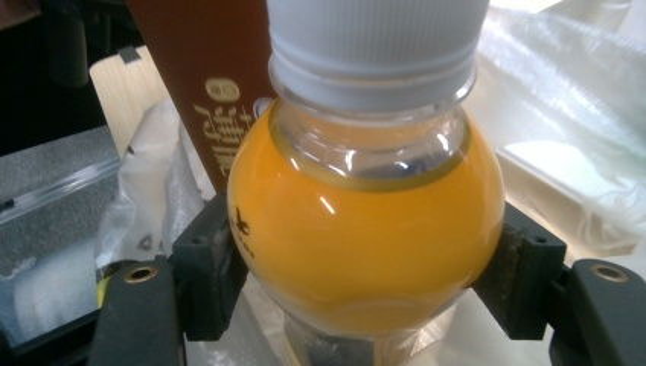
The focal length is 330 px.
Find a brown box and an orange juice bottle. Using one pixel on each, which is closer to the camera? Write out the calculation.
Brown box: at (204, 35), depth ≈ 10.0 cm
Orange juice bottle: at (366, 199), depth ≈ 6.0 cm
Comparison: 6.0 < 10.0
Closer to the camera: orange juice bottle
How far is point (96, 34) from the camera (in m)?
0.190
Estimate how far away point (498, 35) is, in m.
0.176
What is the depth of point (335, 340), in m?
0.079
